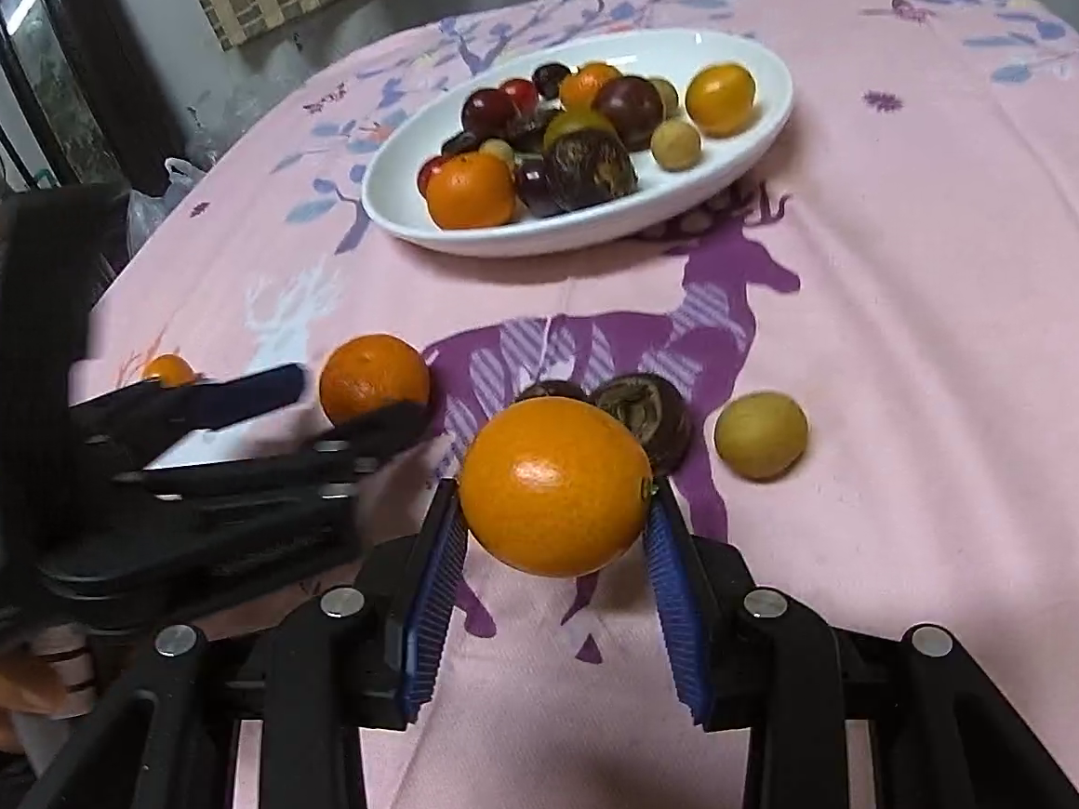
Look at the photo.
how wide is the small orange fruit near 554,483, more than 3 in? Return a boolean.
False
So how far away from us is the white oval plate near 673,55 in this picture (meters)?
0.355 m.
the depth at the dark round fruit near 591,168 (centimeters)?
24.2 cm.
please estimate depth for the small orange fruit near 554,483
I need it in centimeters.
9.9 cm.
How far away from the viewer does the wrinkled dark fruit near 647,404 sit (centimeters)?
17.5 cm.
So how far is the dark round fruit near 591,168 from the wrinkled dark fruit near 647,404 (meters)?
0.118 m.
